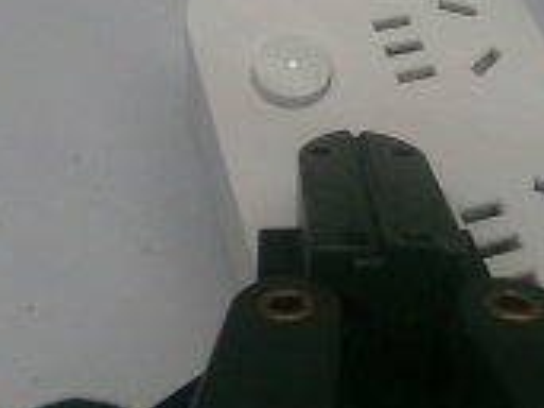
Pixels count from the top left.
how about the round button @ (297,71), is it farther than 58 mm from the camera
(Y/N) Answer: Y
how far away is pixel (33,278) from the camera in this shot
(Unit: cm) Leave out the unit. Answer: 13.7
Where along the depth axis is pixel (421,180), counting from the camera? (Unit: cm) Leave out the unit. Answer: 8.5
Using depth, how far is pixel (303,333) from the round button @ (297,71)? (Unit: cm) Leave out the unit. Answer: 6.5
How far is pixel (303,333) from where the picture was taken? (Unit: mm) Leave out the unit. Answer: 68
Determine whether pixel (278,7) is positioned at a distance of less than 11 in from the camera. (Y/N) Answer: Y
